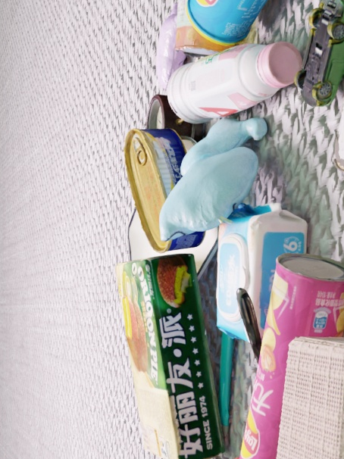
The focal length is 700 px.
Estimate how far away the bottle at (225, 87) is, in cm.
72.2
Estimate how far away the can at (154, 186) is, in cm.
79.2
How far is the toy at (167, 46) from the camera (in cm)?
90.8
